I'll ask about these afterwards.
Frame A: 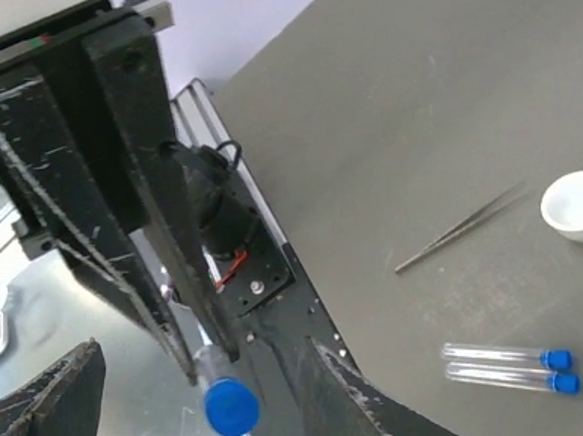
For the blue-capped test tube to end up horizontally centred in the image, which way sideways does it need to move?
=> left
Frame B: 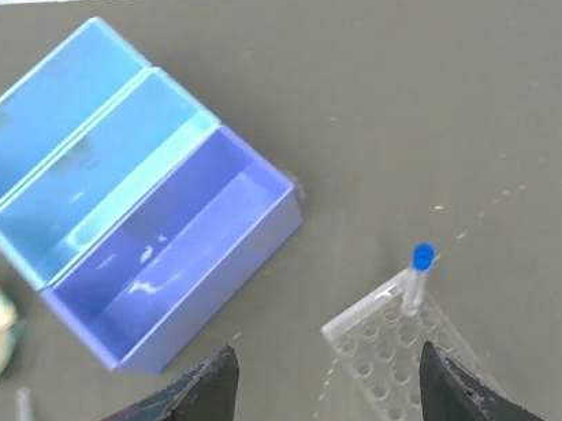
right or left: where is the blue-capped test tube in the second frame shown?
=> right
